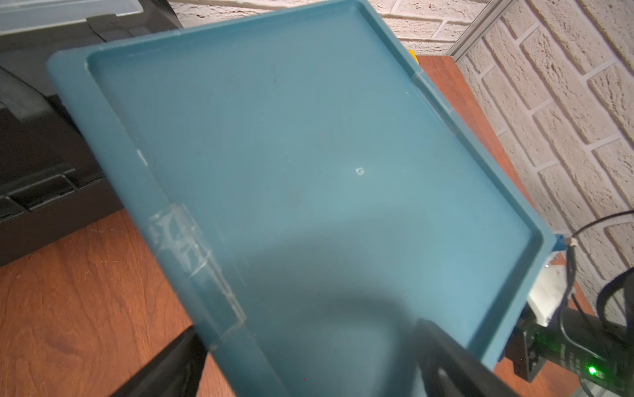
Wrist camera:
So how far away from us is pixel (206, 189) in this picture? (in centimetres) Answer in a sentence.
=> I'd say 9.3cm.
So how far away from us is pixel (265, 312) in this picture? (in centimetres) Answer in a sentence.
=> I'd say 8.4cm.
So how far away from us is pixel (301, 140) in this picture? (in centimetres) Answer in a sentence.
=> I'd say 11.7cm.
So how far away from us is pixel (565, 224) in this picture? (in centimetres) Answer in a sentence.
=> I'd say 49.3cm.
So how far away from us is pixel (479, 14) in this picture? (in centimetres) Answer in a sentence.
=> I'd say 53.7cm.
So how far away from us is pixel (100, 281) in this picture? (in centimetres) Answer in a sentence.
=> I'd say 25.0cm.
